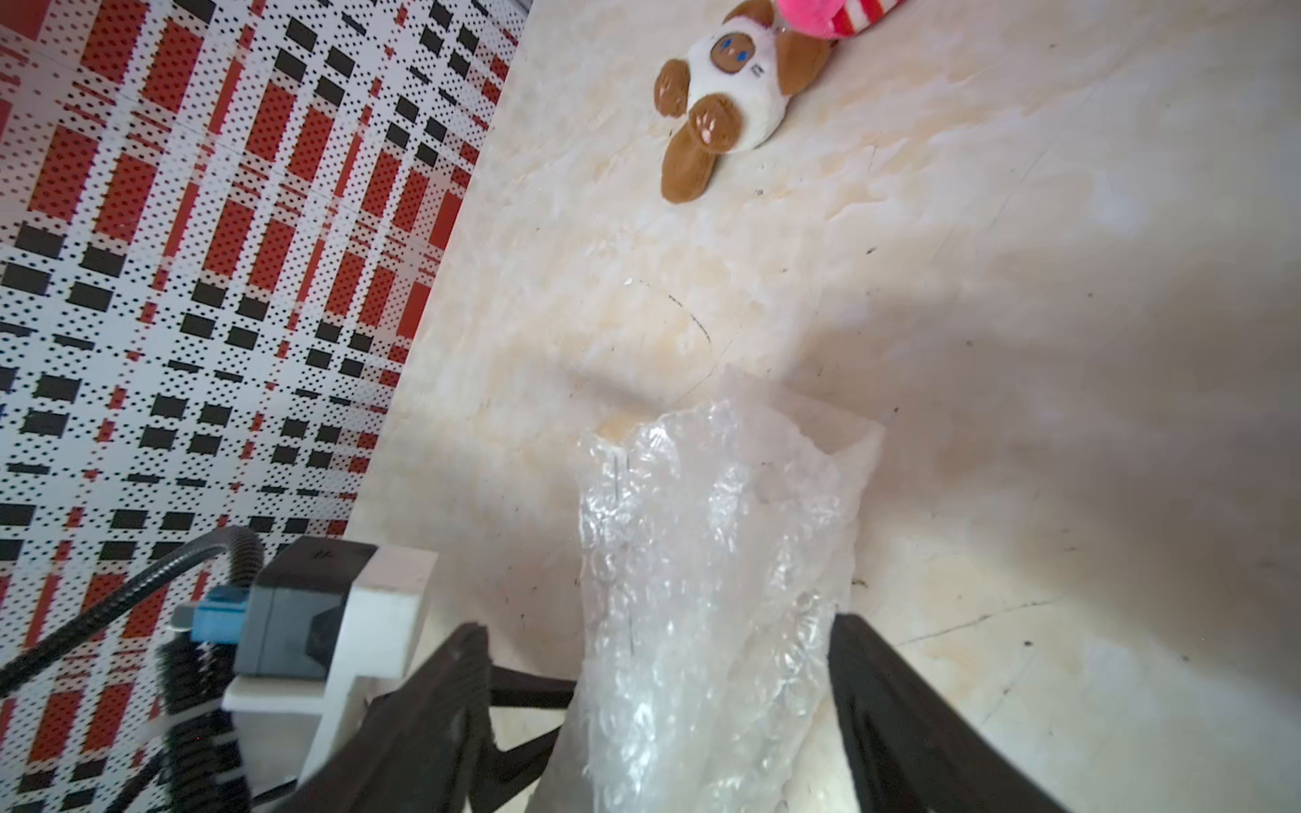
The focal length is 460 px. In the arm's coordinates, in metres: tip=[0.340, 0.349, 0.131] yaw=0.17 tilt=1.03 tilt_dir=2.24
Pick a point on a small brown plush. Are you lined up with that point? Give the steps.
Small brown plush: pixel (724, 105)
Where the gripper would land if it went straight down: (839, 634)
Gap right in the picture ≈ -0.009 m
Gap up in the picture ≈ 0.235 m
Picture right, in the arm's axes = (cos(yaw), sin(yaw)) = (cos(0.17), sin(0.17)) = (0.986, 0.169)
Picture up, in the arm's axes = (-sin(yaw), cos(yaw)) = (-0.169, 0.986)
Move = gap right × picture right + gap up × picture up = -0.009 × (0.986, 0.169) + 0.235 × (-0.169, 0.986) = (-0.049, 0.230) m
New position = tip + move = (0.340, 0.349) + (-0.049, 0.230) = (0.291, 0.579) m
Distance to move = √((-0.049)² + 0.230²) = 0.235 m
Lined up (within 0.02 m)? 0.235 ≥ 0.02, so no
